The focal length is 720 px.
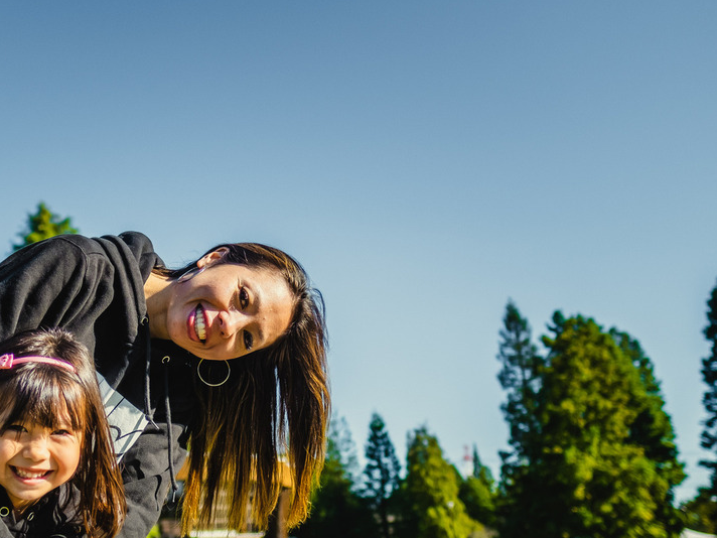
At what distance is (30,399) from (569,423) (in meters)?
33.1

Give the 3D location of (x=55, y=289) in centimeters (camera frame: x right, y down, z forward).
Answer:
(-72, 5, 163)

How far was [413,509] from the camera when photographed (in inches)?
1619

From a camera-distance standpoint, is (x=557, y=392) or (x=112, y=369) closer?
(x=112, y=369)

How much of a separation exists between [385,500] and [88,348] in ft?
147

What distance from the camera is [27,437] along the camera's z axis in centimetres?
148

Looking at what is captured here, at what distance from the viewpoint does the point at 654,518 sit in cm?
3147

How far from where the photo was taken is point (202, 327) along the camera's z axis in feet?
6.35

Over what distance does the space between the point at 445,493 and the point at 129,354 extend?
40726 millimetres

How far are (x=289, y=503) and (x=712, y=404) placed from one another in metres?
40.4

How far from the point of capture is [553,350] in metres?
34.9

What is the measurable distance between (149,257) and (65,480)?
693 mm

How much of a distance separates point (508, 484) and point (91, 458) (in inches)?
1598

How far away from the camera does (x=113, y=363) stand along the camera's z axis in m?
1.90

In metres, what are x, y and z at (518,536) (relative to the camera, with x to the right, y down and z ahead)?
(7.11, 12.19, 33.60)

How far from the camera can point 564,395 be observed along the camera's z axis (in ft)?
109

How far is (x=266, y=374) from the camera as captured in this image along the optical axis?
228 centimetres

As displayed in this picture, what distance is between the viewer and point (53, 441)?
4.99ft

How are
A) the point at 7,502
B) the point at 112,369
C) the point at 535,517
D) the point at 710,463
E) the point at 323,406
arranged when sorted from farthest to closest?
1. the point at 710,463
2. the point at 535,517
3. the point at 323,406
4. the point at 112,369
5. the point at 7,502

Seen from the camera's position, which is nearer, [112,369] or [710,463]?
[112,369]

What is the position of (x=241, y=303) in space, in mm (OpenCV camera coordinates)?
(-333, 99, 2010)

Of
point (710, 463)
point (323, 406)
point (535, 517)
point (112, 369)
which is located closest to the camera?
point (112, 369)

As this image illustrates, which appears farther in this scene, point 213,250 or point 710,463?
point 710,463
